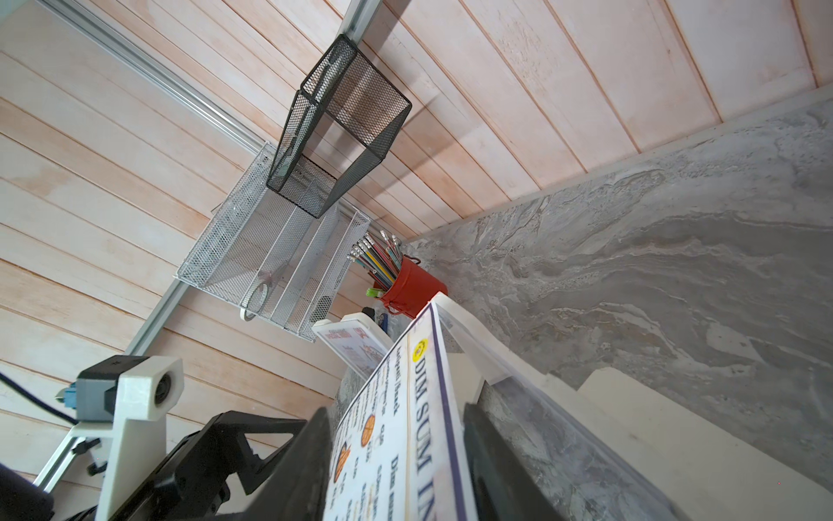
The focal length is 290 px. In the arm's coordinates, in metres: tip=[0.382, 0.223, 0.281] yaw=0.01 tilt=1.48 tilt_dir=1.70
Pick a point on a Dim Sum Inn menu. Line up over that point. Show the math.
Dim Sum Inn menu: at (397, 460)
Going straight down, the gripper lands at: (426, 434)
Offset right in the image ≈ -0.018 m
Offset up in the image ≈ -0.002 m
Image right, in the arm's axes = (cos(yaw), sin(yaw)) = (cos(0.01), sin(0.01)) = (1.000, 0.010)
Image up, in the arm's axes = (-sin(yaw), cos(yaw)) = (-0.010, 1.000)
Move = offset right × image right + offset up × image up = -0.018 × (1.000, 0.010) + (-0.002) × (-0.010, 1.000) = (-0.018, -0.002) m
Goal = tip + move = (0.382, 0.223) + (-0.018, -0.002) = (0.364, 0.221) m
Distance to move = √((-0.018)² + (-0.002)²) = 0.018 m
Lined up before moving (within 0.02 m)? 0.018 < 0.02, so yes
